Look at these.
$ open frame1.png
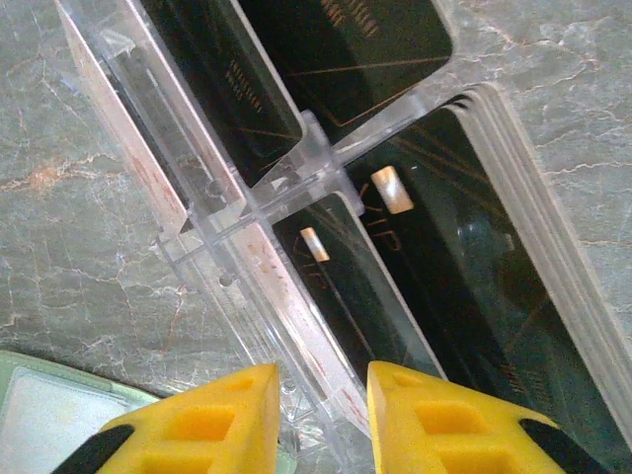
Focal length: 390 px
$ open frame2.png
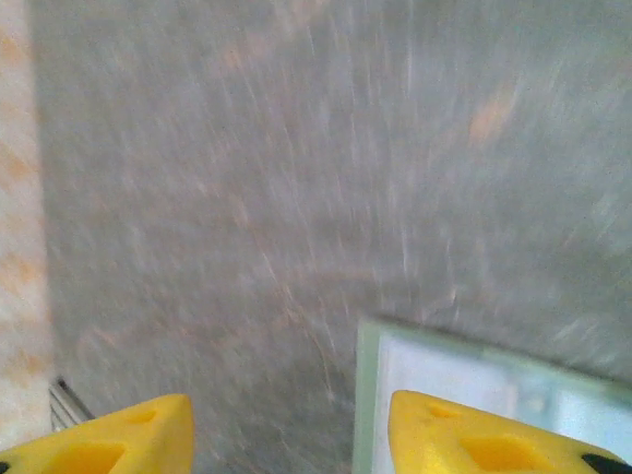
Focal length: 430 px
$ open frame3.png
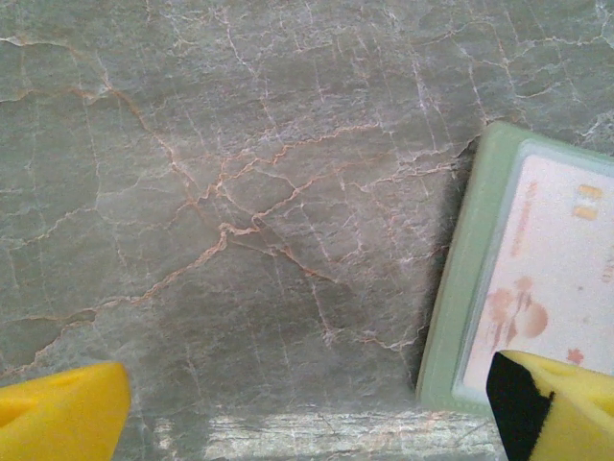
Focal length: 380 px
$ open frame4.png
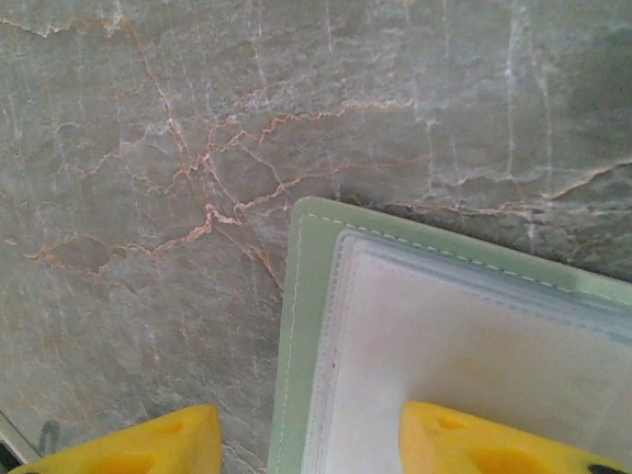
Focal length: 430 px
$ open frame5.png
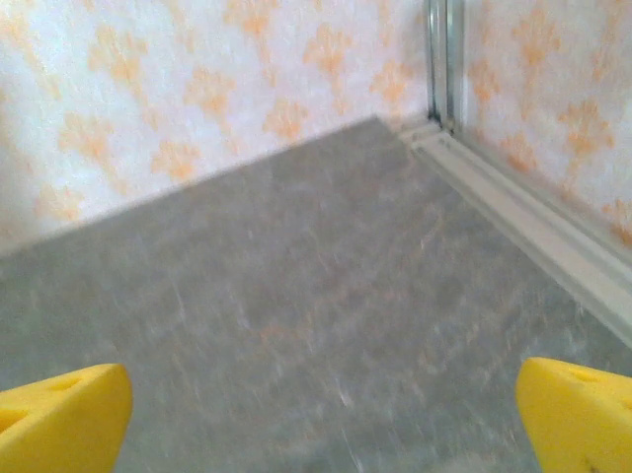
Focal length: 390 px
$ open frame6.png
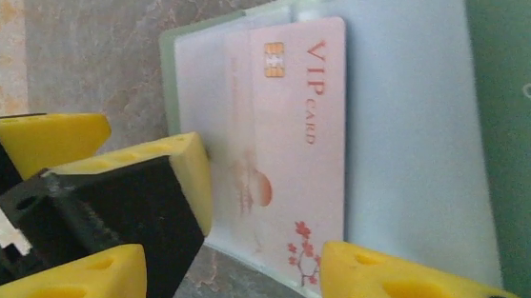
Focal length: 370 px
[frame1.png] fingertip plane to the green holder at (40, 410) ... 6.3cm
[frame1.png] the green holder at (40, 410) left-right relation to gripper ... left
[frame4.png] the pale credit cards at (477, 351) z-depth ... 8.1cm
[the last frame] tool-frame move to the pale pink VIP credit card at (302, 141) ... right: 2.3cm; up: 1.2cm; forward: 3.8cm
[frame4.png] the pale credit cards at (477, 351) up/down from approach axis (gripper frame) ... up: 2.1cm
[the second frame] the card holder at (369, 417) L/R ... right
